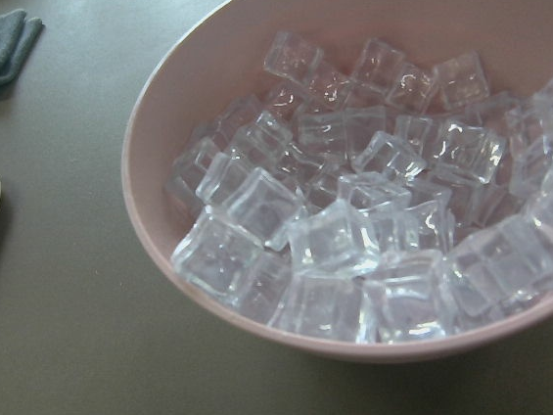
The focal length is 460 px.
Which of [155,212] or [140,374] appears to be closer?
[155,212]

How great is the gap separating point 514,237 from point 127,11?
414 millimetres

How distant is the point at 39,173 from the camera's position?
1.107ft

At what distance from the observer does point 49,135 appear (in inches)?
14.14

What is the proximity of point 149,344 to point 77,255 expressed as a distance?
0.274 ft

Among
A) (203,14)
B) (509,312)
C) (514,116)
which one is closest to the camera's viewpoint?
(509,312)

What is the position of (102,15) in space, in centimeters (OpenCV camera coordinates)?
(-16.9, -18.6, 44.1)

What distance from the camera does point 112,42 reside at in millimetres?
410

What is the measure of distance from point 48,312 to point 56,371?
1.49 inches

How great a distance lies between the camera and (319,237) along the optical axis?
0.500ft

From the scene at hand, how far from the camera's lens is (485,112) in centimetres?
22.2

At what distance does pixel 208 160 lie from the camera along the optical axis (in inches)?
7.89

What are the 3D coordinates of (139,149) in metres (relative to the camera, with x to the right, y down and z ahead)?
(-0.057, -0.024, 0.190)

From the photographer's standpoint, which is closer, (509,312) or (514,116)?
(509,312)

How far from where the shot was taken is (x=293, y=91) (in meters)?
0.246

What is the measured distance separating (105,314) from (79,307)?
19 millimetres

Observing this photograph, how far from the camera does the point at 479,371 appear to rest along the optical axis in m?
0.201

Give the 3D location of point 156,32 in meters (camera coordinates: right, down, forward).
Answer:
(-0.106, -0.154, 0.402)

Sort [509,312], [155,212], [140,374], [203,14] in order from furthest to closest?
1. [203,14]
2. [140,374]
3. [155,212]
4. [509,312]

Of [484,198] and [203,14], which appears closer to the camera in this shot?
[484,198]

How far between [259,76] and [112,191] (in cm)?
13.7

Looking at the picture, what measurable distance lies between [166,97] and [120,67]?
0.675ft

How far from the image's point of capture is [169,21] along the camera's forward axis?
1.334 feet
